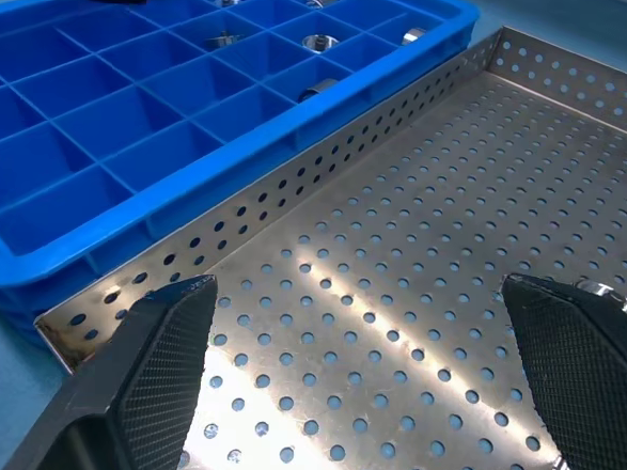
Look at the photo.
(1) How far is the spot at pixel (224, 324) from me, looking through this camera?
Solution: approx. 22.2 cm
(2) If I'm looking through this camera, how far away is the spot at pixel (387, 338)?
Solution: approx. 22.4 cm
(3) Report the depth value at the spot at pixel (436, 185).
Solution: approx. 30.2 cm
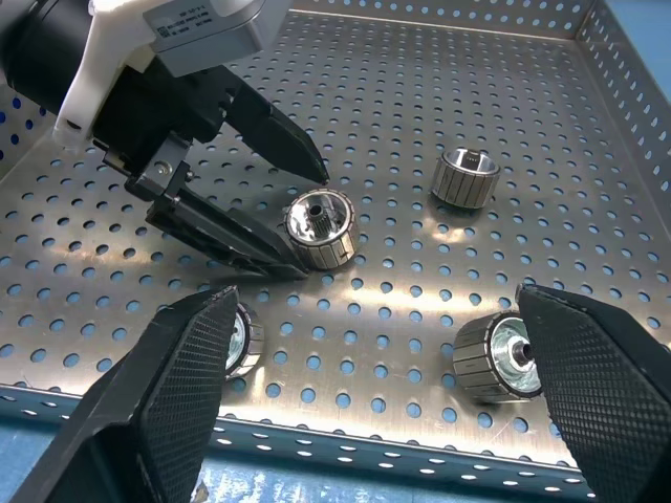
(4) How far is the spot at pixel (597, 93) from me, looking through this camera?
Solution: approx. 35.4 cm
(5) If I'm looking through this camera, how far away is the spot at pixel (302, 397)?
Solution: approx. 18.3 cm
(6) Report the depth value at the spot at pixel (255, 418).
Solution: approx. 17.6 cm
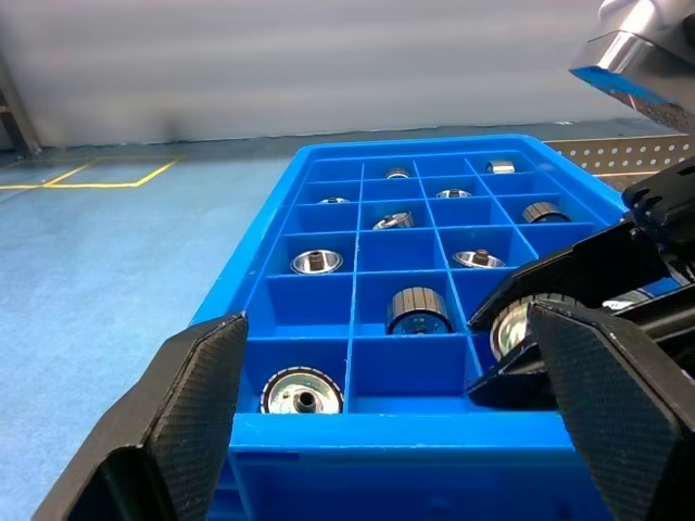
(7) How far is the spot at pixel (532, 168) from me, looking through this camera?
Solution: approx. 37.9 cm
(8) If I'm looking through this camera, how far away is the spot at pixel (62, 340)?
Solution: approx. 27.5 cm
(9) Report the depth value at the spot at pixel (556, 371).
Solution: approx. 9.4 cm
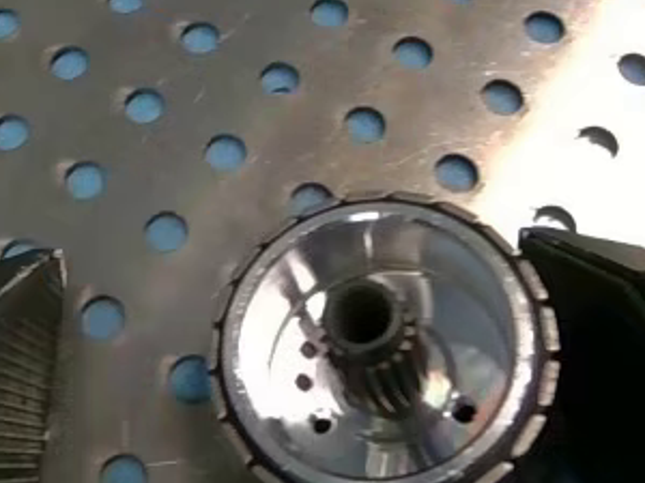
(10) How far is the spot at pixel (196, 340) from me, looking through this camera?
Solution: approx. 11.4 cm
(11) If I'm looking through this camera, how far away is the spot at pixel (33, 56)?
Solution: approx. 13.0 cm
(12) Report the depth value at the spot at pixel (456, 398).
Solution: approx. 9.0 cm
